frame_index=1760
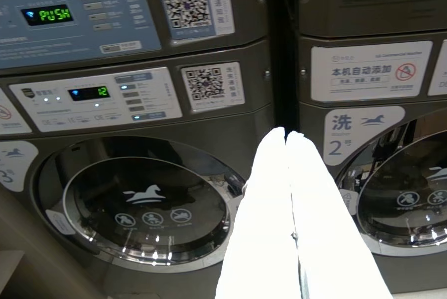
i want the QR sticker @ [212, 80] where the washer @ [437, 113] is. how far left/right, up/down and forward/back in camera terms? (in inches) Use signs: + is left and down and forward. -16.9, 2.0, 2.3
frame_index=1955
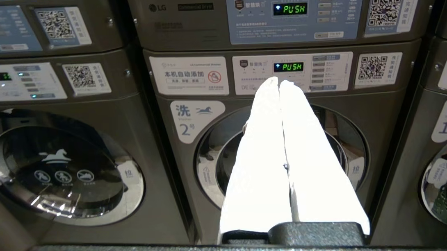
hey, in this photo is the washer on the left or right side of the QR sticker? right
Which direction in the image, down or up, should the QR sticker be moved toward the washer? down
